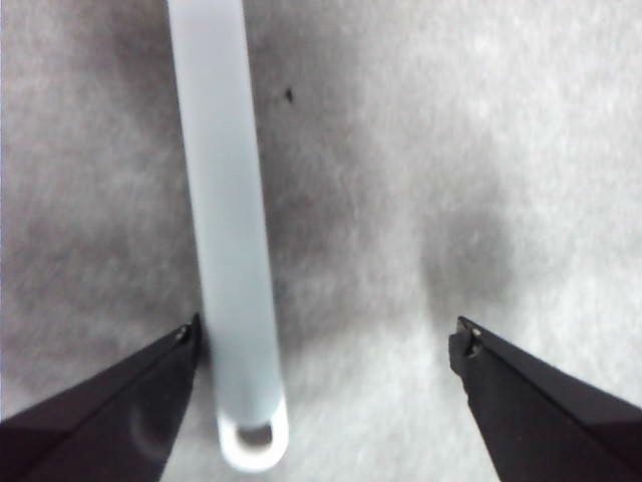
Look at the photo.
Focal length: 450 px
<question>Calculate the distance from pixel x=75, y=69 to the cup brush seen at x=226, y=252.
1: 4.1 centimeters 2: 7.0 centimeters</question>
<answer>2</answer>
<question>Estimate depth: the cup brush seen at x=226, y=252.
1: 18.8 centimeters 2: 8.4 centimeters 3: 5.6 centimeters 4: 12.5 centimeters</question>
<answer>4</answer>
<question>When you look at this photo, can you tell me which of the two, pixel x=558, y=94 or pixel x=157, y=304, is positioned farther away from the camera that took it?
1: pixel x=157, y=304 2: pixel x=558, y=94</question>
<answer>2</answer>
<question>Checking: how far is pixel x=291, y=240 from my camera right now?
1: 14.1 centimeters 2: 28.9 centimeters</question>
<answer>1</answer>
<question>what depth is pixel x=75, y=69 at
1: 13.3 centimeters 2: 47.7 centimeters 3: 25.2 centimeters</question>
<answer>1</answer>
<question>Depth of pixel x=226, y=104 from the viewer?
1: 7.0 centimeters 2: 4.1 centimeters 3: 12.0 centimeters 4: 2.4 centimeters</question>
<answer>3</answer>
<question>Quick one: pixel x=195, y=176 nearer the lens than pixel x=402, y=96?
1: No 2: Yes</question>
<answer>2</answer>
